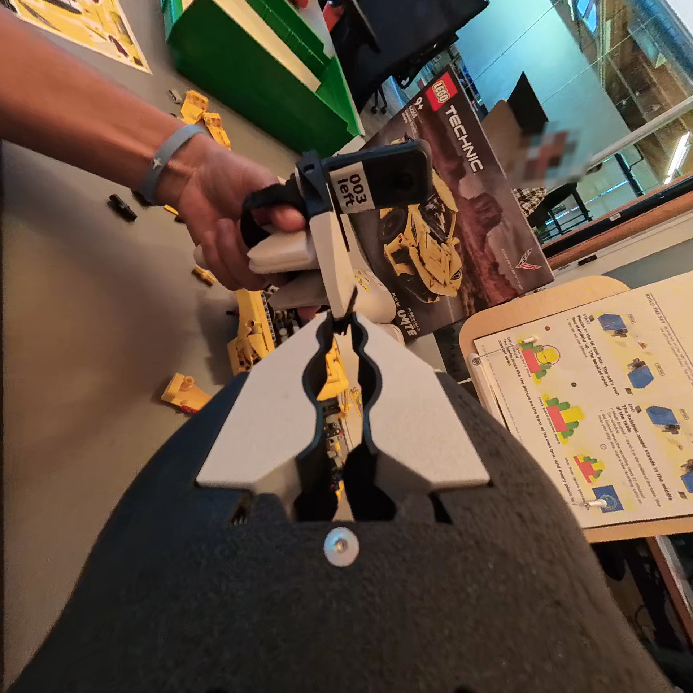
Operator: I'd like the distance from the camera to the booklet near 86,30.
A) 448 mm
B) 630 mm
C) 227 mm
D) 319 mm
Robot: D)
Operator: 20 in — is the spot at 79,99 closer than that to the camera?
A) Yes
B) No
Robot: A)
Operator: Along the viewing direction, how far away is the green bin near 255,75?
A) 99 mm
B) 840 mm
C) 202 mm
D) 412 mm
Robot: D)
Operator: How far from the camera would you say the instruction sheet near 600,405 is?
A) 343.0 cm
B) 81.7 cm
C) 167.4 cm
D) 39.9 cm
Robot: D)
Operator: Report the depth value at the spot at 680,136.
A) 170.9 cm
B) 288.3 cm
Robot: B)
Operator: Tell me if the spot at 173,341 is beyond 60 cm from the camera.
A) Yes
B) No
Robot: B)
